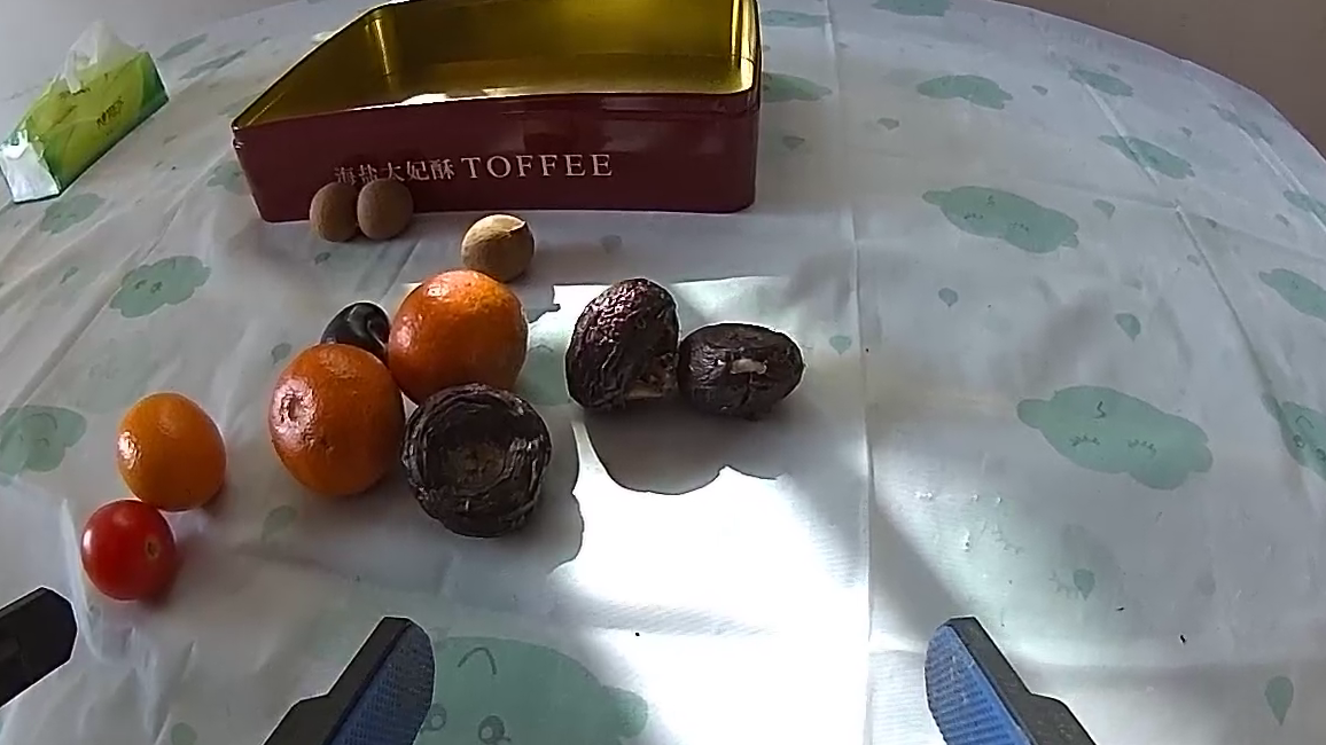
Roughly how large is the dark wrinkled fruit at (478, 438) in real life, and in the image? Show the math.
Real size ≈ 3.7 cm
Opposite edges: (453, 531), (493, 387)
Size in pixels = √((493 - 453)² + (531 - 387)²) = 149 px
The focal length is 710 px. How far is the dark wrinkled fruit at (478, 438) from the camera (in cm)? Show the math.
Distance = focal length × real size / size in pixels = 710 × 3.7 / 149 = 17.6 cm
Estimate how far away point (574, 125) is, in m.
0.24
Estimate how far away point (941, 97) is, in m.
0.35
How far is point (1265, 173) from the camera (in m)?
0.34
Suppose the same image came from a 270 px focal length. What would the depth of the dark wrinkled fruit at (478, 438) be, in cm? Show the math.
Distance = focal length × real size / size in pixels = 270 × 3.7 / 149 = 6.7 cm
